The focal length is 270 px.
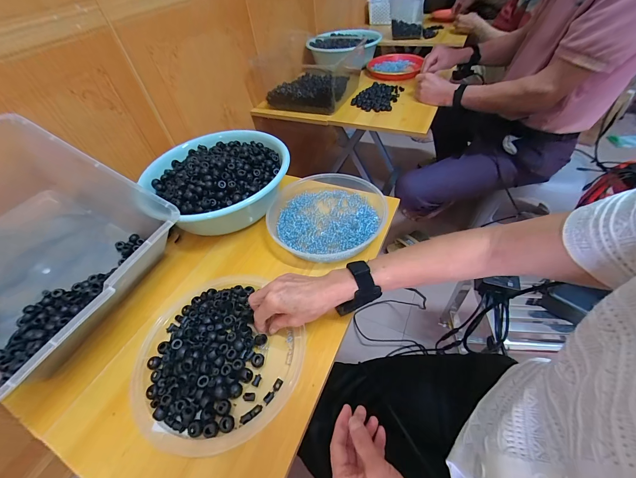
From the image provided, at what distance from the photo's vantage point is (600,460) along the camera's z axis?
18.7 cm

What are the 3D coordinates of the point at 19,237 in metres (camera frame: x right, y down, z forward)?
(-0.508, -0.002, 0.467)

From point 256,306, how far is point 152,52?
62.6 cm

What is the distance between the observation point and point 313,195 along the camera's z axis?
604 millimetres

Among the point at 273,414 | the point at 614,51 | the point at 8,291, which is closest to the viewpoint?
the point at 273,414

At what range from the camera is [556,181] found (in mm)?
875

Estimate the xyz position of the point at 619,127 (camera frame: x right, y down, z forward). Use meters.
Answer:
(1.585, -0.585, 1.440)

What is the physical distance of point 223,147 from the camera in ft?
2.043

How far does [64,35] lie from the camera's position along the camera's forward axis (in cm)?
47.7

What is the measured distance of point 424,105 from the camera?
0.847m

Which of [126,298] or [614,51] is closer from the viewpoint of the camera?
[126,298]

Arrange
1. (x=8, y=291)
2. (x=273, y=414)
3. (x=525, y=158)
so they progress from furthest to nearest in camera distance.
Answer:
(x=525, y=158) > (x=8, y=291) > (x=273, y=414)

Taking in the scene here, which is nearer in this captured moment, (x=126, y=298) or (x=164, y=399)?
(x=164, y=399)

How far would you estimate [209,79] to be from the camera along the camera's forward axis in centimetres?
77.9

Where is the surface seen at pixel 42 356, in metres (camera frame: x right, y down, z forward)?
(-0.306, 0.131, 0.304)

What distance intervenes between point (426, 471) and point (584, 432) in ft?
0.774

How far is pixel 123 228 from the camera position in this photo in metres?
0.526

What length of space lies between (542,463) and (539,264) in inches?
7.43

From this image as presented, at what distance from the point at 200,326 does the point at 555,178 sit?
1.079 metres

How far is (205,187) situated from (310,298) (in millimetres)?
304

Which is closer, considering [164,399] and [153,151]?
[164,399]

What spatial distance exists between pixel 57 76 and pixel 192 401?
599mm

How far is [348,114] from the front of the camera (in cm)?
85.5
